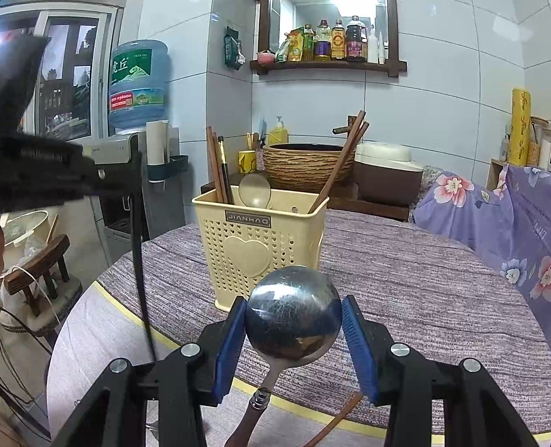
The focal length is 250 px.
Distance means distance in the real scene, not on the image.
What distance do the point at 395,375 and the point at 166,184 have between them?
1.100 metres

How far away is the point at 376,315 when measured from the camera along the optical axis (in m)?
0.302

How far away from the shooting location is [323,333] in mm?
105

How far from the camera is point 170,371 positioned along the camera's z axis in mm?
64

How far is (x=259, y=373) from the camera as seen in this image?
0.231 meters

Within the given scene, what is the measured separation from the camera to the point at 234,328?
93 mm

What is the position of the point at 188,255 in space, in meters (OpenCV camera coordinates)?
(-0.169, 0.060, 0.469)

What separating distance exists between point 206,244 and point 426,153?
3.772ft

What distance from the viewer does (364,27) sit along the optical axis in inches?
33.02

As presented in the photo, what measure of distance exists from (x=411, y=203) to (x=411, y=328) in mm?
573

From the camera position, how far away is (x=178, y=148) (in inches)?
41.23

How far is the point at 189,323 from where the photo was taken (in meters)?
0.301

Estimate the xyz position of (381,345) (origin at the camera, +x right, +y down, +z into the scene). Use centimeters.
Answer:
(3.7, 4.2, 7.5)

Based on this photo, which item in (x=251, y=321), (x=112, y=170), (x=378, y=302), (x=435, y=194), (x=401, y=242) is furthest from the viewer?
(x=435, y=194)

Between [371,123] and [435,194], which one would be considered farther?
[371,123]

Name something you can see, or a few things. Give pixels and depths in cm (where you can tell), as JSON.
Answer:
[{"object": "spoon", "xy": [254, 191], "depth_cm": 30.9}, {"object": "floral purple cloth", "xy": [540, 252]}, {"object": "woven basket", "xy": [307, 166], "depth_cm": 84.9}, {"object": "water dispenser", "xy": [138, 96]}, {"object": "ladle", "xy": [294, 314], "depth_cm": 10.5}, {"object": "cream utensil holder", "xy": [259, 248], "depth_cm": 25.7}]

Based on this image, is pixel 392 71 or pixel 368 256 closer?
pixel 368 256

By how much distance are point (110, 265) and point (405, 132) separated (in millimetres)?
1606
